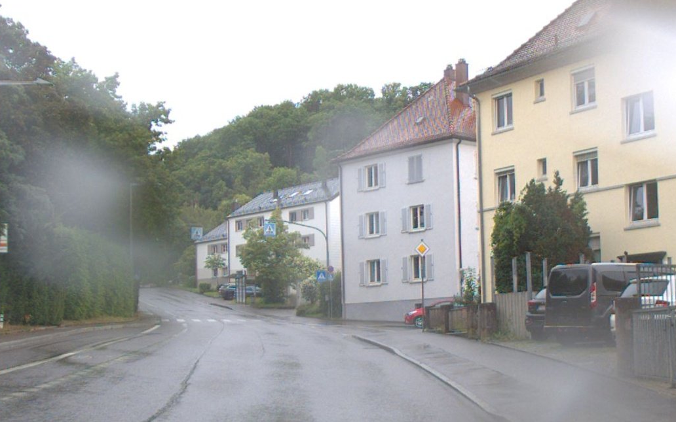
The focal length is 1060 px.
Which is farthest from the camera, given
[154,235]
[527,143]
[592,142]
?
[154,235]

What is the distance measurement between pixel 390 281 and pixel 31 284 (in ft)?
88.0

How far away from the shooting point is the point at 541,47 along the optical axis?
4026 centimetres

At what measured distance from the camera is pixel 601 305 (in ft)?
76.7

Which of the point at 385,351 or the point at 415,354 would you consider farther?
the point at 385,351

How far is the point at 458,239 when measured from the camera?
5869 cm

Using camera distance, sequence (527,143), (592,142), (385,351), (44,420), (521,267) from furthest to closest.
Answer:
1. (527,143)
2. (592,142)
3. (521,267)
4. (385,351)
5. (44,420)

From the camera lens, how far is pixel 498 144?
40.6 metres

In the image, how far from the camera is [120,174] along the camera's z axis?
6482 cm

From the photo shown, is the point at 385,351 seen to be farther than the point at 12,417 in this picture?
Yes

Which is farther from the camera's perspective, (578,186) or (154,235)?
(154,235)

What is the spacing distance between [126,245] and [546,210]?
4027 cm

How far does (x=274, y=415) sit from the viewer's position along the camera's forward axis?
13.0 meters

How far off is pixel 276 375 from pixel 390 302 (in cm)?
4339

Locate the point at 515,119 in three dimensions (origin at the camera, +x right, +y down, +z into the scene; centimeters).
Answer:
(664, -325, 3983)

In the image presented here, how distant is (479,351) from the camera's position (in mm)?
24446

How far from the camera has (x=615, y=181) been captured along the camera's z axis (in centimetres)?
3565

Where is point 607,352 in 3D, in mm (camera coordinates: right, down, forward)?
(5301, 2656, 20673)

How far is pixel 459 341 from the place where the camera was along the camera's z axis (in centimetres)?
2842

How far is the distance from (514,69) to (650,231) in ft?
26.9

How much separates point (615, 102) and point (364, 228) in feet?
97.6

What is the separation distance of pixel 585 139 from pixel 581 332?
569 inches

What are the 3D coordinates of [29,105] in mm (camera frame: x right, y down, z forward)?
(-11637, -3785, 40228)
